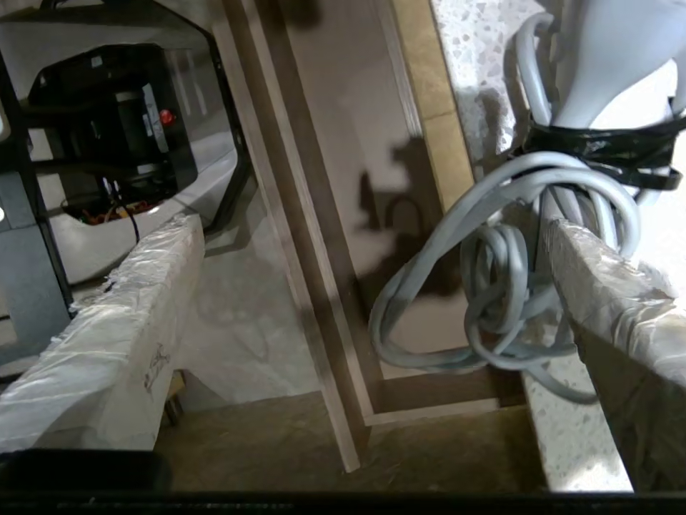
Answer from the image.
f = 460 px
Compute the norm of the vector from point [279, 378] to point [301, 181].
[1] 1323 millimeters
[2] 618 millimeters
2
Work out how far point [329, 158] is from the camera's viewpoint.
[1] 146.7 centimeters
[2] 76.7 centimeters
2
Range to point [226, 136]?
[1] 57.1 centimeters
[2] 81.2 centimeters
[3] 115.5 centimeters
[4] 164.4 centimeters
2
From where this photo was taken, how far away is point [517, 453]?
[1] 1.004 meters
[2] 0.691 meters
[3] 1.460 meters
2
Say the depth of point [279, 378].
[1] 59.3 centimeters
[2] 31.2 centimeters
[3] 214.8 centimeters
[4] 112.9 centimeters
4
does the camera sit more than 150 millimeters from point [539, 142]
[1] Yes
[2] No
1
